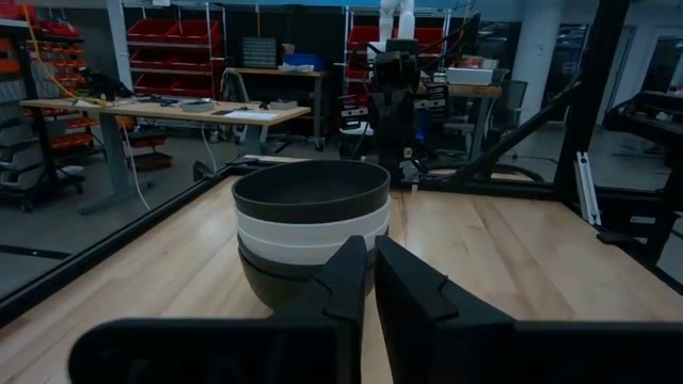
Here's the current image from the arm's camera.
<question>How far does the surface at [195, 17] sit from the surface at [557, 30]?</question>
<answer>That's roughly 4.645 metres.</answer>
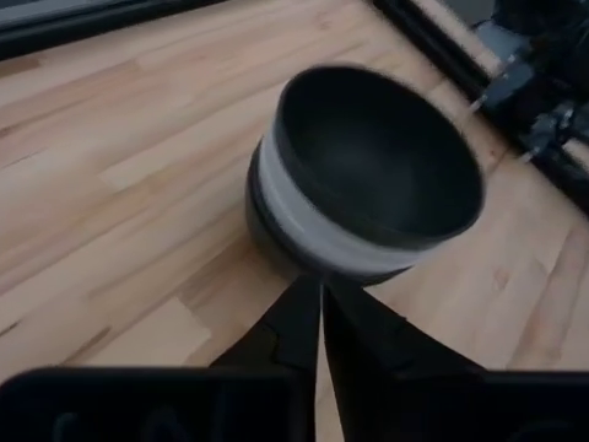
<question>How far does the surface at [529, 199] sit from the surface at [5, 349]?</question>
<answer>That's roughly 0.619 metres.</answer>
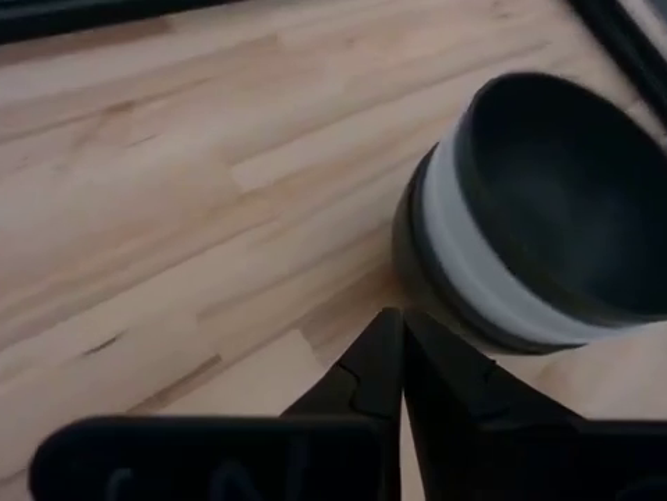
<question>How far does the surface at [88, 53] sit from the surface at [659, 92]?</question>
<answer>That's roughly 0.620 metres.</answer>
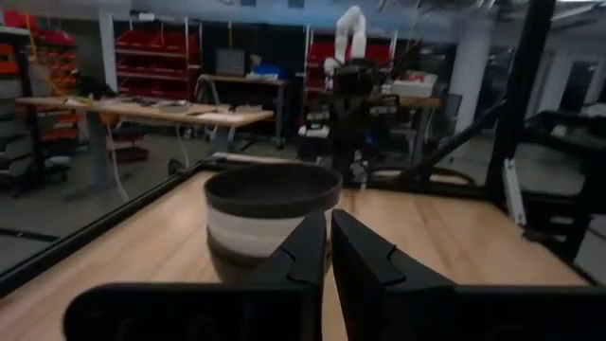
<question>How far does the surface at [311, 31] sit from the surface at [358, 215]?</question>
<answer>That's roughly 4.148 metres.</answer>
